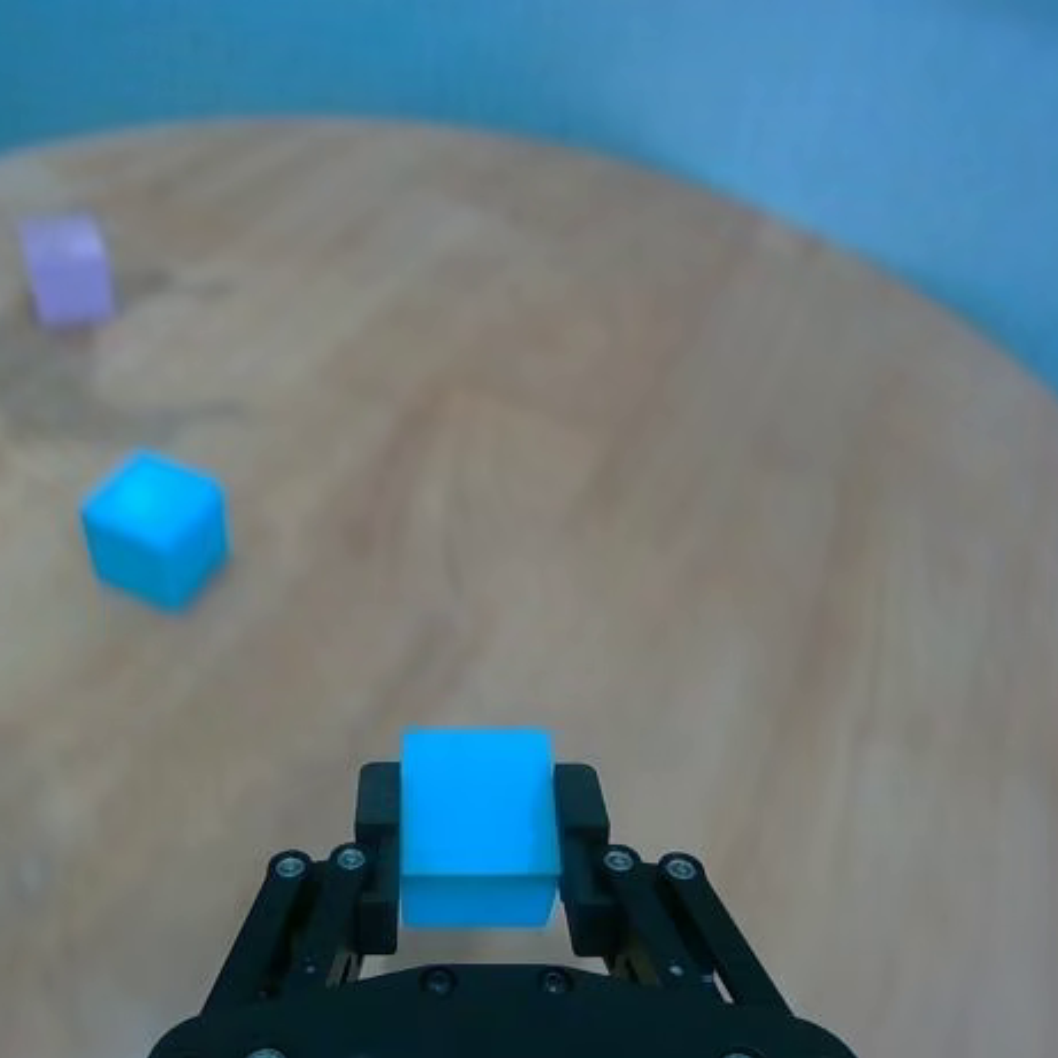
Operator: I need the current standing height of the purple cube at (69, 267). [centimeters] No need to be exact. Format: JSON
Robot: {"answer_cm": 3}
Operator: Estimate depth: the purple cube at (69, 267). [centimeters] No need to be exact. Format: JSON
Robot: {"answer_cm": 36}
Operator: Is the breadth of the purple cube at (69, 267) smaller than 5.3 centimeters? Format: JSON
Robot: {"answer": true}
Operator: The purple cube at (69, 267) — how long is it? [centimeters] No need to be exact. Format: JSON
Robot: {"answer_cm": 4}
